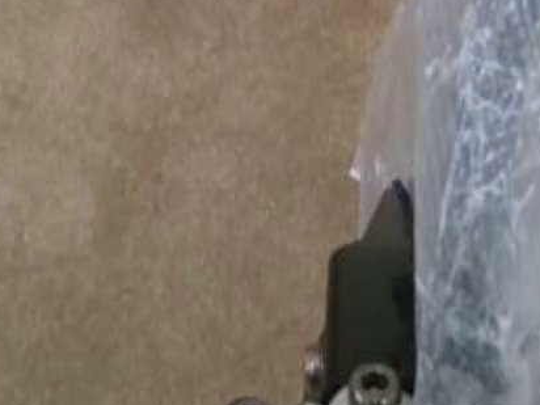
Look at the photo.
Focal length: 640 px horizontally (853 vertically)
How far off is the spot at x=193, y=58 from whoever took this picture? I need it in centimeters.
~60.9 centimeters
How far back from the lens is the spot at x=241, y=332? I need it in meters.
~0.477 meters
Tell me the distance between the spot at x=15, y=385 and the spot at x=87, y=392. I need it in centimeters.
~4.8 centimeters
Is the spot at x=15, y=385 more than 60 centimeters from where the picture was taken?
no
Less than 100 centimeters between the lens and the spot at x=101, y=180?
yes
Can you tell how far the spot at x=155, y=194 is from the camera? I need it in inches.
~21.1 inches
